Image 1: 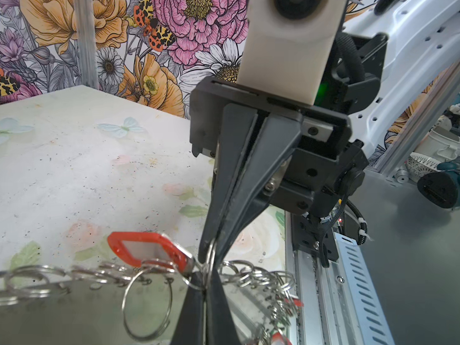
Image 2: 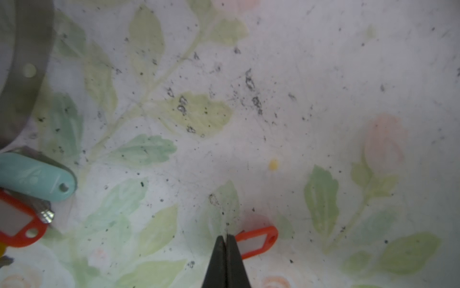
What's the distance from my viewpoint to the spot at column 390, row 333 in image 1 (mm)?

301 mm or so.

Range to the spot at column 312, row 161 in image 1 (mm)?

The camera is 141 mm from the spot at column 312, row 161 in image 1.

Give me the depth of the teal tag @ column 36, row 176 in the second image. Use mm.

About 110 mm.

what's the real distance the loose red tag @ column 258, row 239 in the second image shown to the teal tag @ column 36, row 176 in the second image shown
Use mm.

That's roughly 163 mm.

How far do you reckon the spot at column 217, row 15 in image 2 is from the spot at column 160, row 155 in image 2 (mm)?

Somewhere around 103 mm.

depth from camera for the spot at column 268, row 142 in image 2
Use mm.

Maybe 121 mm.

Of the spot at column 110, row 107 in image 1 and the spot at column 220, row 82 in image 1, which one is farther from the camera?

The farther one is the spot at column 110, row 107 in image 1.

